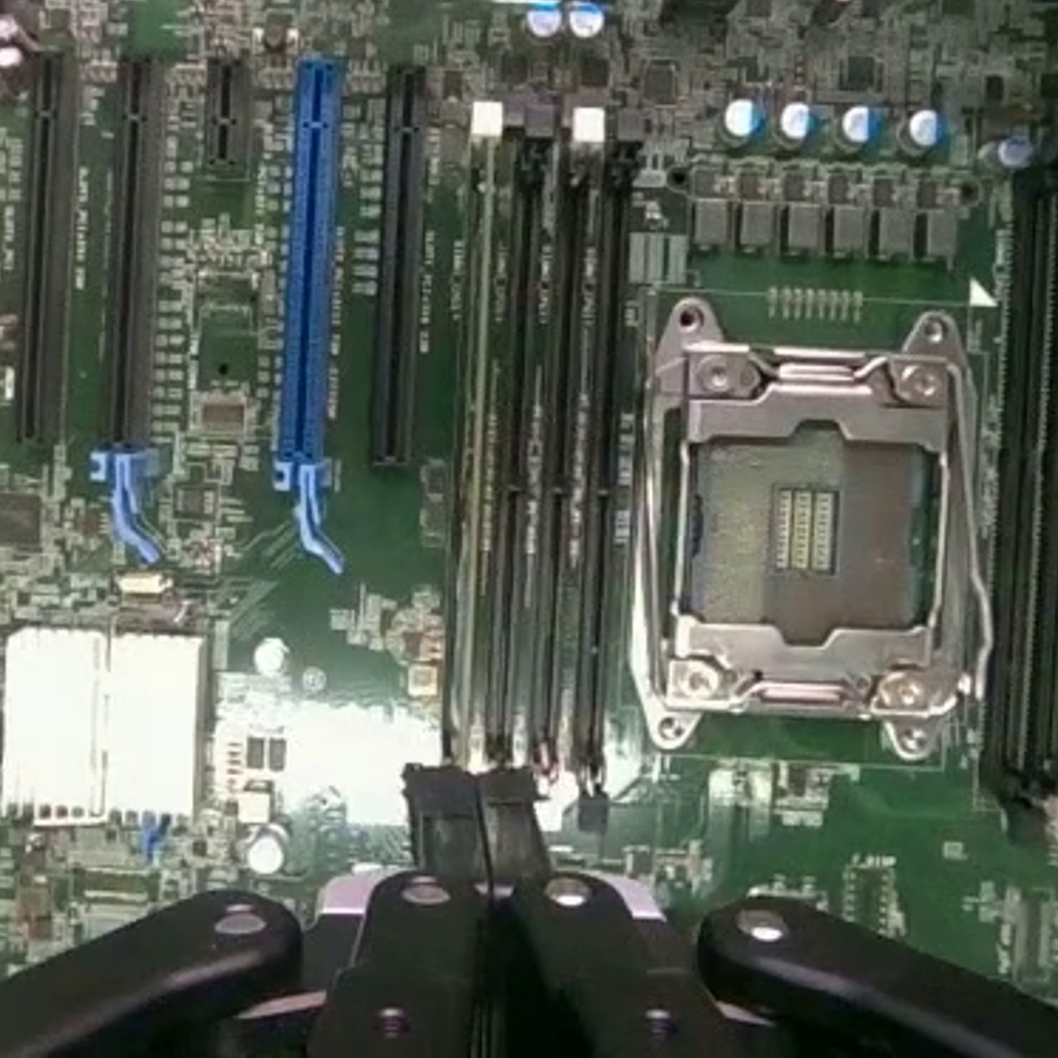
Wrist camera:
depth to the finned silver heat sink (centimeters) ... 25.3
object width the finned silver heat sink (centimeters) ... 4.5
camera depth of the square metal-framed processor socket (centimeters) ... 25.4
